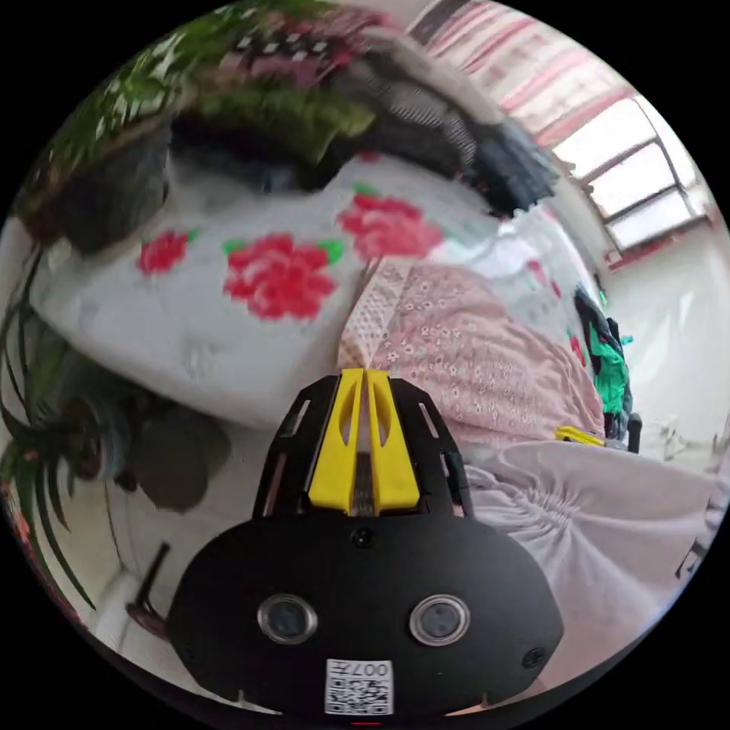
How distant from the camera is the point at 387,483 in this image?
6.5 centimetres

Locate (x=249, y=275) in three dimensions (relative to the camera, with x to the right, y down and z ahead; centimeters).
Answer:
(-13.1, -10.1, 21.4)

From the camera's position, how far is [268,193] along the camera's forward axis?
0.817 feet

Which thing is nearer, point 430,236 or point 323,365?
point 323,365

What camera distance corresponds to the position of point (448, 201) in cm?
41.1

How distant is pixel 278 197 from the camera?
0.254 metres

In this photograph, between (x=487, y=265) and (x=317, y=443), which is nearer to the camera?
(x=317, y=443)

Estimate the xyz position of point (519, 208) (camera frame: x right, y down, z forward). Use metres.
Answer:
(0.502, -0.518, 0.490)

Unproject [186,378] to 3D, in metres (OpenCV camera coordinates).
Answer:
(-0.177, 0.012, 0.171)

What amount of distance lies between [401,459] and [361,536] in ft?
0.101

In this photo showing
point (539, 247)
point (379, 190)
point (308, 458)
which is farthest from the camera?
point (539, 247)

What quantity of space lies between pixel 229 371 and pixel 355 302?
160 mm

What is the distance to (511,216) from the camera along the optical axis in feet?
1.758

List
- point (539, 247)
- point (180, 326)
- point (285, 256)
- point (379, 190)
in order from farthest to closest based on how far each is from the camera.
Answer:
point (539, 247) > point (379, 190) > point (285, 256) > point (180, 326)

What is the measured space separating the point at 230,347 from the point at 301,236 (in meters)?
0.170

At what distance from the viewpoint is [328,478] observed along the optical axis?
0.215ft

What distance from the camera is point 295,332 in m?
0.217

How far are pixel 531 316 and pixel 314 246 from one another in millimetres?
496

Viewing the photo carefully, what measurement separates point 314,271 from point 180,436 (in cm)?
60.4

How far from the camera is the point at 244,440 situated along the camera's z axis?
0.839 m

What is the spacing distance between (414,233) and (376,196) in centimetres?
10.2

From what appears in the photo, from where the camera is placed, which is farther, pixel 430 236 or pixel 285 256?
pixel 430 236

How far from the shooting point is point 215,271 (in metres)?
0.200
